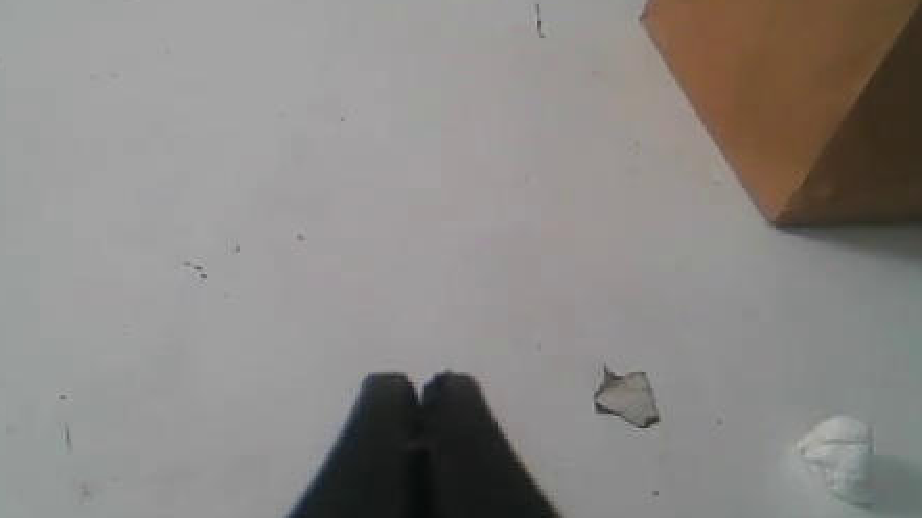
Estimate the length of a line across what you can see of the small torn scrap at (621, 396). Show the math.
Actual span ≈ 1.9 cm
Edges: (594, 392), (654, 402)
Span in pixels = sqrt((654 - 594)^2 + (402 - 392)^2) = 61 px
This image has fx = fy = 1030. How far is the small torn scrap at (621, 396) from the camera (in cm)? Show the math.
Depth = focal length * actual span / span in pixels = 1030 * 1.9 / 61 = 32.1 cm
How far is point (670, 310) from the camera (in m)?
0.352
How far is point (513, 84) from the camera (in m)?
0.435
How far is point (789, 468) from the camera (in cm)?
31.1
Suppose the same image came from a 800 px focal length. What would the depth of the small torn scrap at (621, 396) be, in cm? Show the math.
Depth = focal length * actual span / span in pixels = 800 * 1.9 / 61 = 24.9 cm
